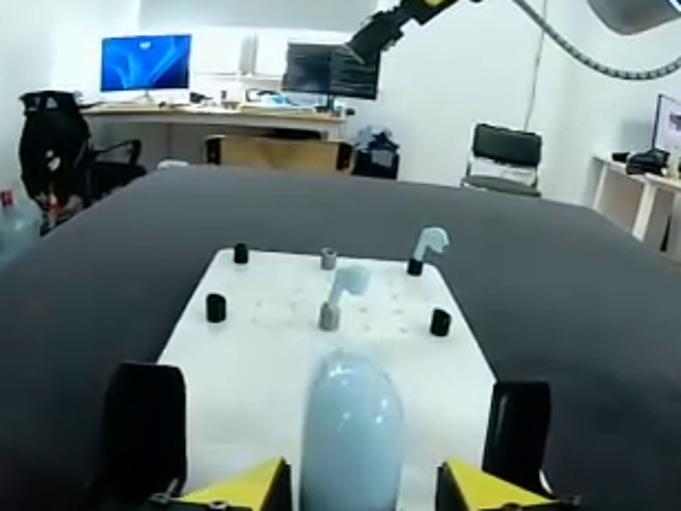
Prompt: which is nearer, point column 516, row 175 or the light-blue earbud case at pixel column 352, row 452
Response: The light-blue earbud case at pixel column 352, row 452 is the nearer one.

Prompt: How far is point column 310, row 370 from me, looking through this camera (centimeters)? No need to be exact.
Response: About 21 centimetres from the camera.

Prompt: Checking: how far is point column 520, row 295 from my camera right now (centimeters)? No need to be exact.
Response: It's roughly 32 centimetres from the lens.

Prompt: Could you estimate how much farther point column 511, row 171 is from the camera than point column 193, row 368 (centimeters)? No need to be exact.
Response: 184 centimetres, approximately.

Prompt: What depth does the camera see point column 151, row 78 at (centimeters)? No need to be exact.
Response: Roughly 244 centimetres.

Prompt: What's the camera's distance to point column 478, row 7 (centimeters)? No need to be exact.
Response: 242 centimetres.

